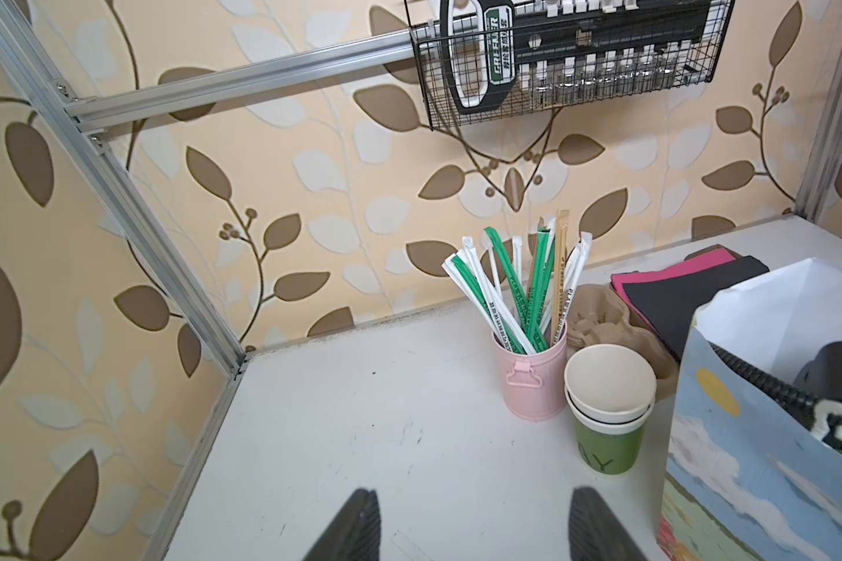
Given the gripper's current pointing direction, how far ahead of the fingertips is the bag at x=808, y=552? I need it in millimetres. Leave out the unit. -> 61
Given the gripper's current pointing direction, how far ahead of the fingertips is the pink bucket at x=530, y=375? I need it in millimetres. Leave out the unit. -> 315
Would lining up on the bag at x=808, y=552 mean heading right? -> yep
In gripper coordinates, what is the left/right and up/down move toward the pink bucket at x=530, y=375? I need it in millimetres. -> 69 to the right, 209 down
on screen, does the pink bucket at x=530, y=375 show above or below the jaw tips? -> above
